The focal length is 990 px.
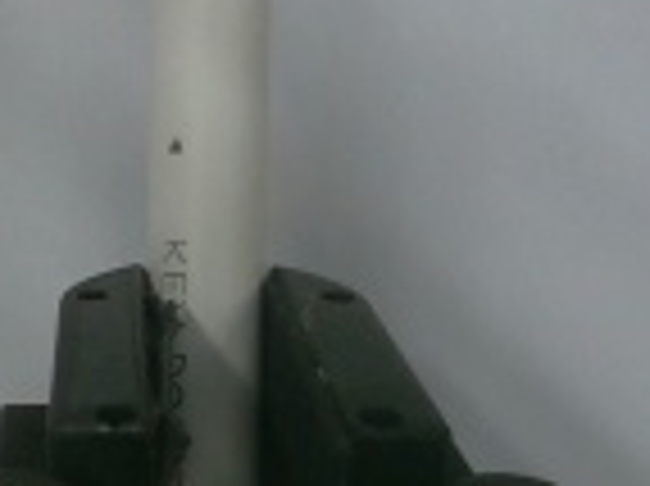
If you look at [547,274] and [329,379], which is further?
[547,274]

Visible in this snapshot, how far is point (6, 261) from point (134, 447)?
81mm

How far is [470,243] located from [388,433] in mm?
96

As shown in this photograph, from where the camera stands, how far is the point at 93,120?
0.511 ft

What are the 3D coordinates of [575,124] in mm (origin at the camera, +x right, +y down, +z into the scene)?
(40, -19, 179)

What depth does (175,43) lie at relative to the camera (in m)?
0.095

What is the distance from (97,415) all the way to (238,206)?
2.8 centimetres

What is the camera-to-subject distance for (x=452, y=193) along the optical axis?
6.67 inches

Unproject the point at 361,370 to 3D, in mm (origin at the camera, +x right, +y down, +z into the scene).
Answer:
(3, 10, 83)

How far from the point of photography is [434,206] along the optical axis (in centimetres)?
16.8

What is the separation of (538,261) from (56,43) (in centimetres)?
8.5

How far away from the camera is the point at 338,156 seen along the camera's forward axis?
16.6 cm

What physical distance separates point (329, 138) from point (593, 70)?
0.159ft

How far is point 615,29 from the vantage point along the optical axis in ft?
0.614

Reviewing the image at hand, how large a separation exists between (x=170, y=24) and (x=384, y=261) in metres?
0.075

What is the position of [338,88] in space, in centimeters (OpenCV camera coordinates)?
(0.1, -2.5, 16.9)

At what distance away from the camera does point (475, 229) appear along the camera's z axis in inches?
6.63

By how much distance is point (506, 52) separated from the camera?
0.180 m

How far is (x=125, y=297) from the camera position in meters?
0.092
